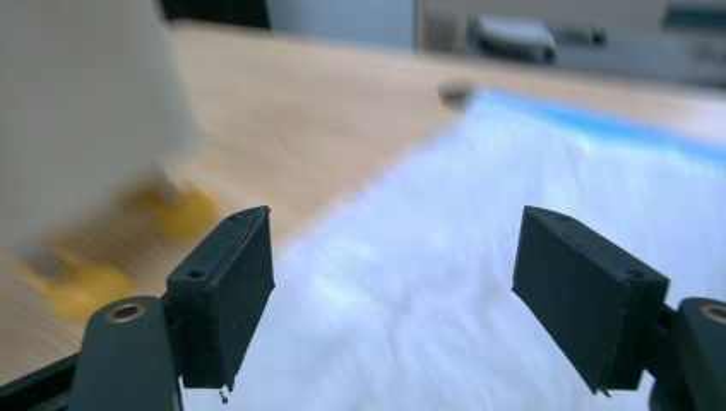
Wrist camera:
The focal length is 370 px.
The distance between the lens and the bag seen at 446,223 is 27.5 centimeters.
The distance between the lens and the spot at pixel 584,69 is 167.9 centimeters.
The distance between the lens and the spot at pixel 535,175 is 30.5 centimeters.
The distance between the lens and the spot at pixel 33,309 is 25.6 centimeters.
